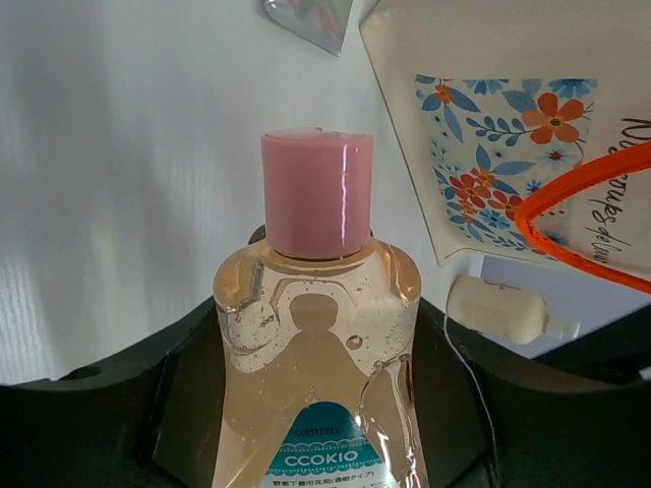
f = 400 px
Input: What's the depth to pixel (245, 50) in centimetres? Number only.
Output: 22.3
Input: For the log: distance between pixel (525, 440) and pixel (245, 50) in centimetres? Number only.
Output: 23.0
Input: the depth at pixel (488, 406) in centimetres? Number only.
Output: 6.9
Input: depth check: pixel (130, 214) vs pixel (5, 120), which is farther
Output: pixel (130, 214)
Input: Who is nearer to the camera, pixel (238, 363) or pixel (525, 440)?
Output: pixel (525, 440)
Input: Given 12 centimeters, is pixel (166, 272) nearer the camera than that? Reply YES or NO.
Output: NO
